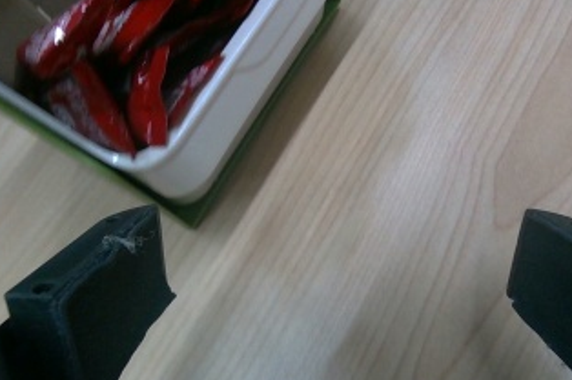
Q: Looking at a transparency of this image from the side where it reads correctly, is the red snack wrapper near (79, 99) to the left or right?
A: left
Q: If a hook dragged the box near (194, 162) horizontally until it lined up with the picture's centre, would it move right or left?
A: right
